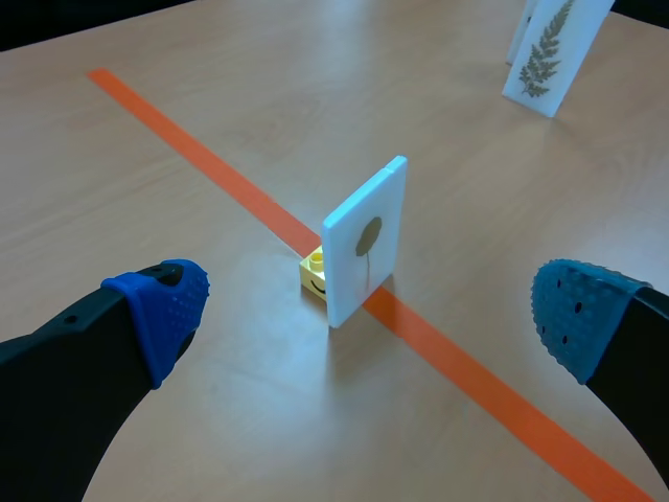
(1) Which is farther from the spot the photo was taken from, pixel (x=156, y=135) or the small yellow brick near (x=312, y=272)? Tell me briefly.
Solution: It's pixel (x=156, y=135).
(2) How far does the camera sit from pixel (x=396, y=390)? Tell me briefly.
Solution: Somewhere near 8.0 inches.
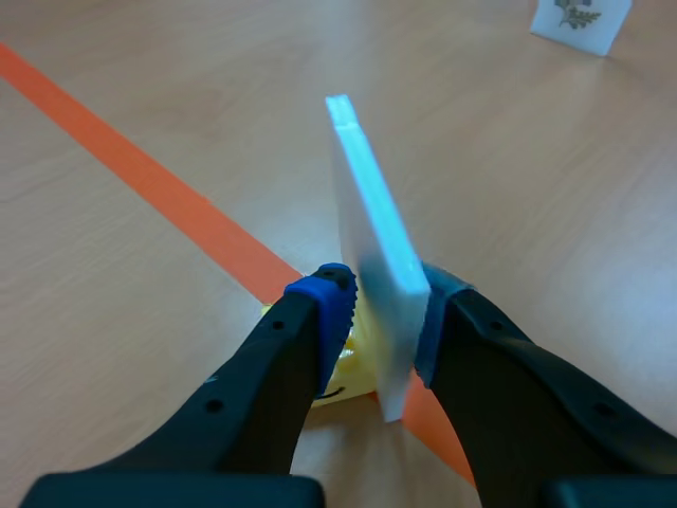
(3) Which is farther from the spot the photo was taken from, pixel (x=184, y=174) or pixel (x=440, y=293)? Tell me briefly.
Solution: It's pixel (x=184, y=174).
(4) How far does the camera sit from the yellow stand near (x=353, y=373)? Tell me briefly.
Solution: Somewhere near 5.2 inches.
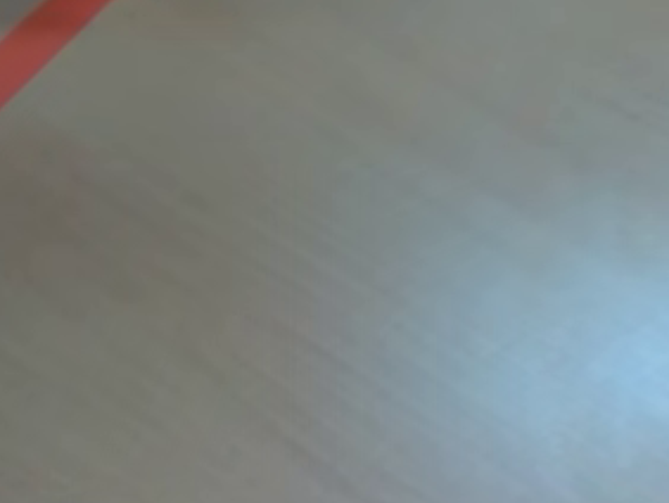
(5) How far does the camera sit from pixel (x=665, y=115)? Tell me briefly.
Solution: Somewhere near 13.9 inches.
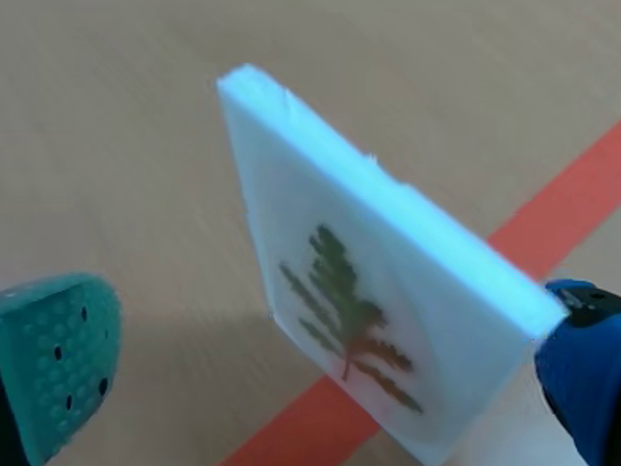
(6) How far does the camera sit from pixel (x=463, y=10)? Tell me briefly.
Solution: Somewhere near 9.3 inches.
